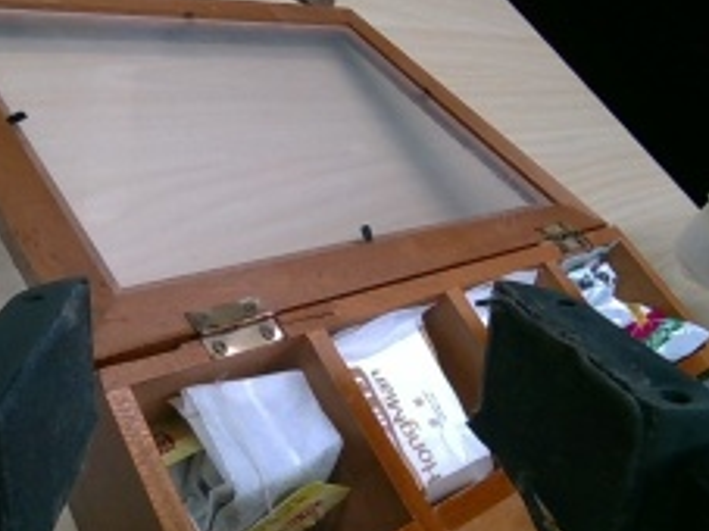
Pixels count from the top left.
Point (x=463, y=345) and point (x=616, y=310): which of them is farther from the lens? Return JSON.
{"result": "point (x=616, y=310)"}
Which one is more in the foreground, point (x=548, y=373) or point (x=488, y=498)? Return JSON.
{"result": "point (x=548, y=373)"}
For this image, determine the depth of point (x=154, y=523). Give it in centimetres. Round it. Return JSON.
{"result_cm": 13}
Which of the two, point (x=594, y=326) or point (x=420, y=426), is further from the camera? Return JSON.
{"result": "point (x=420, y=426)"}
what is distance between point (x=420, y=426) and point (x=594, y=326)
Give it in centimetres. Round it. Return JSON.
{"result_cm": 13}
